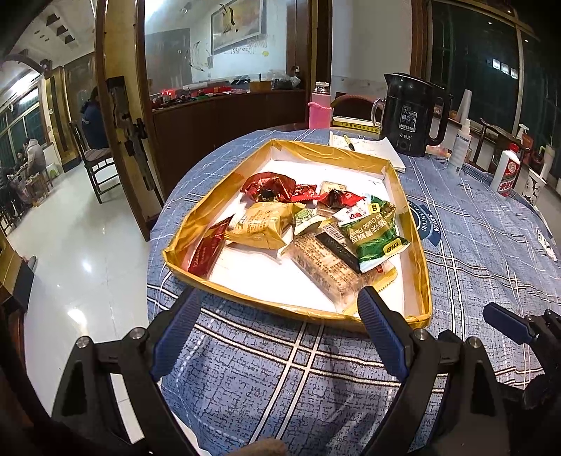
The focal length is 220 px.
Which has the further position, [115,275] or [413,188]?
[115,275]

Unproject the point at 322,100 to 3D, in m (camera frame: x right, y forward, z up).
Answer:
(0.150, 0.628, 0.445)

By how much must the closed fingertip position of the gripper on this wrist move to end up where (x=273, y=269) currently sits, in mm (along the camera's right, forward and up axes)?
(-5, 73, -2)

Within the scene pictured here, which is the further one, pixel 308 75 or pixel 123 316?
pixel 308 75

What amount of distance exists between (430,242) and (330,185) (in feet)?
0.54

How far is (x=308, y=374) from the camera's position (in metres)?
0.13

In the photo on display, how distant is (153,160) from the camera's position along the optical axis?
1082 mm

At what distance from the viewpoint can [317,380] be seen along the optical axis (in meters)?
0.13

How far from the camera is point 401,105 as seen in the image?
43.9cm

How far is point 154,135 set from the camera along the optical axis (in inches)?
38.92

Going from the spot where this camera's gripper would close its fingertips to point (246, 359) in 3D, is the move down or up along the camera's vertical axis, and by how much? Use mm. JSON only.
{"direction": "down", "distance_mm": 60}

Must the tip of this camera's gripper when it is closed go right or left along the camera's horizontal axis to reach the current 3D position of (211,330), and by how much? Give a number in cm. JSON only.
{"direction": "left", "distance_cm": 5.3}

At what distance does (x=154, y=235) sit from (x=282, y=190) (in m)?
0.20

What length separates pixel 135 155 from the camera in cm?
99.7

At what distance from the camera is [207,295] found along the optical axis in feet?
0.59

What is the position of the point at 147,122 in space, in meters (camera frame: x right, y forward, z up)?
(-0.728, 0.928, 0.600)

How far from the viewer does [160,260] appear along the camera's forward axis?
0.713 ft

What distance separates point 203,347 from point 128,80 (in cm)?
134.8

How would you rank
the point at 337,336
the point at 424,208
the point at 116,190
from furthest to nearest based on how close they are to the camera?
the point at 116,190 > the point at 424,208 > the point at 337,336

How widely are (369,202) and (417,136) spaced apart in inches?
16.58

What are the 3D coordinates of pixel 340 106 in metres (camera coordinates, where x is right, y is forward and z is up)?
(0.551, 1.628, 1.101)

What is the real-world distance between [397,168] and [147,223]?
1.48 m

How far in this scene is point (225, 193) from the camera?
26.3cm

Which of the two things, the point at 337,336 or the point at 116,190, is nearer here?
the point at 337,336

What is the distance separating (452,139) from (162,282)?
6.067 feet

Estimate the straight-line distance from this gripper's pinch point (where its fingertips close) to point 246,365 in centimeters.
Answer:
6.8

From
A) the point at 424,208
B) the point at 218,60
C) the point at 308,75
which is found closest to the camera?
the point at 424,208
